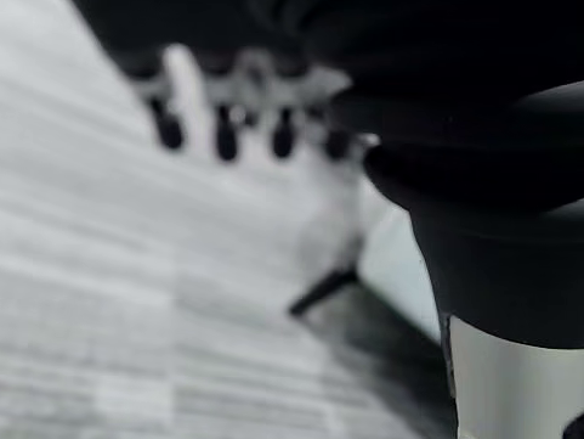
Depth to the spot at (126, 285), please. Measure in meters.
0.460 meters
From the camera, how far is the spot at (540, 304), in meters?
0.083 meters
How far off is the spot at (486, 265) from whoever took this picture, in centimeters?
8.4 centimeters
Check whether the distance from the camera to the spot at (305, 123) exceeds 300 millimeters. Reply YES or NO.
NO
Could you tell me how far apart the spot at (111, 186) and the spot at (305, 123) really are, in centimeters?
51.9 centimeters
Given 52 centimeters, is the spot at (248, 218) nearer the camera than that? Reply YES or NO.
NO
